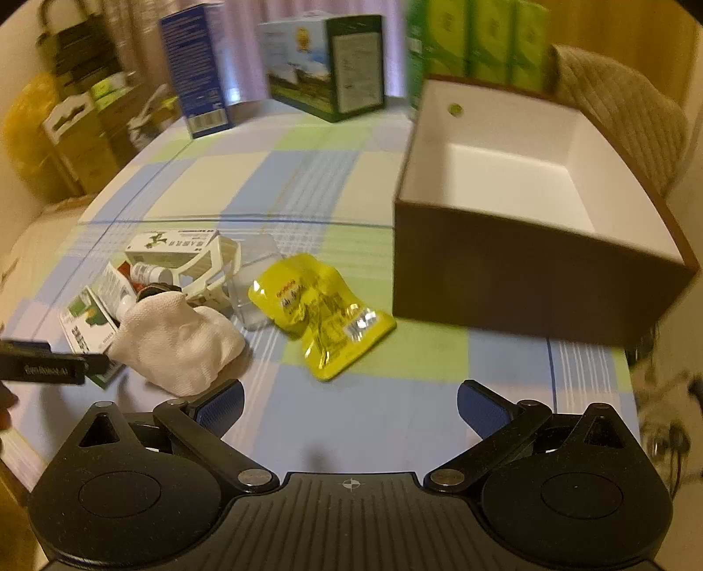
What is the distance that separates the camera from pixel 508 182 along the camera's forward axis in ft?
1.294

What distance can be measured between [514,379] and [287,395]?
17.8cm

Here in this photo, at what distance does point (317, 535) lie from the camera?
0.043m

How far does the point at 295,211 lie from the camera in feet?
1.244

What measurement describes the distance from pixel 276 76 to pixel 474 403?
0.745 meters

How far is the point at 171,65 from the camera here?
42.0cm

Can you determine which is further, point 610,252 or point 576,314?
point 576,314

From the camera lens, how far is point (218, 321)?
0.243 metres

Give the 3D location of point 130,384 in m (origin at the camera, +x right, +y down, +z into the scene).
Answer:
(-0.203, 0.074, 0.247)

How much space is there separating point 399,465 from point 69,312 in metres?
0.364

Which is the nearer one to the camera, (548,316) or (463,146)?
(548,316)

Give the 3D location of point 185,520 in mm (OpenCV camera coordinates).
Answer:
(-28, 36, 41)

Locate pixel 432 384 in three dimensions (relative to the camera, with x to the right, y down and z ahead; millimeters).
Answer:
(61, 60, 239)

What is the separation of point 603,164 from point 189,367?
496 mm

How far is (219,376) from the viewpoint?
252 mm

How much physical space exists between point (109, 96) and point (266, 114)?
1.115m

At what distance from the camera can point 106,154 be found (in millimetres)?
903

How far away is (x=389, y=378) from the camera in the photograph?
0.804 ft

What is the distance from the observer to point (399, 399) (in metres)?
0.233

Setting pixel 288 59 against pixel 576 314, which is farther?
pixel 288 59

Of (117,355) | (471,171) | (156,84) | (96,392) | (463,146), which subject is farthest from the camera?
(156,84)

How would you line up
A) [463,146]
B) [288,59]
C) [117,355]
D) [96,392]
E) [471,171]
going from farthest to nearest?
[288,59], [463,146], [471,171], [96,392], [117,355]

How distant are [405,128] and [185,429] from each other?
0.569 metres
